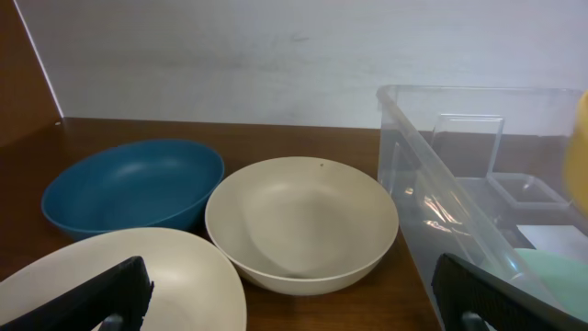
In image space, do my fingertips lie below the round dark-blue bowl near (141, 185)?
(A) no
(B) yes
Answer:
B
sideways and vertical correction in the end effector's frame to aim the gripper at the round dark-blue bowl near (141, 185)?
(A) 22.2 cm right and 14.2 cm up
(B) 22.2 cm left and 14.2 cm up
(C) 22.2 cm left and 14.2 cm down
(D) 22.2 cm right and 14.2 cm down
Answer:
C
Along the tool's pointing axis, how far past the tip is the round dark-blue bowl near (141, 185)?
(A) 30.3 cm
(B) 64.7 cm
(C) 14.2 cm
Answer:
A
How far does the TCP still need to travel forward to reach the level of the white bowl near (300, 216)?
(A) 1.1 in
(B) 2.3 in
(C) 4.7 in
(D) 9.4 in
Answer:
D
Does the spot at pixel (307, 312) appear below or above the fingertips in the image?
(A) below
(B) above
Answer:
A
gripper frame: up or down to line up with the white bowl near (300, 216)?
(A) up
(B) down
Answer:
B
